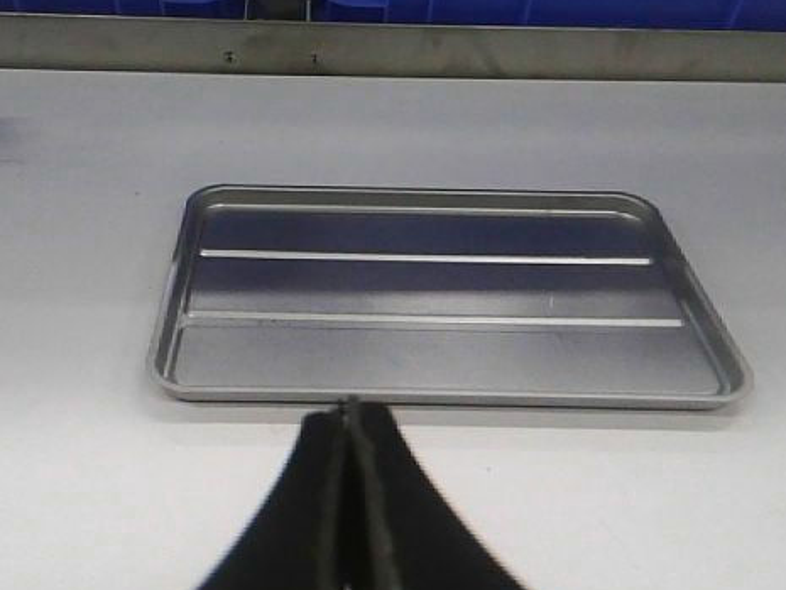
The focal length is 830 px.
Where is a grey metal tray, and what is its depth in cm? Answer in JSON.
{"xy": [426, 296], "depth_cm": 37.5}
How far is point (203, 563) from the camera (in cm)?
26.5
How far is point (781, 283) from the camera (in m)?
0.395
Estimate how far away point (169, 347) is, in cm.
33.9
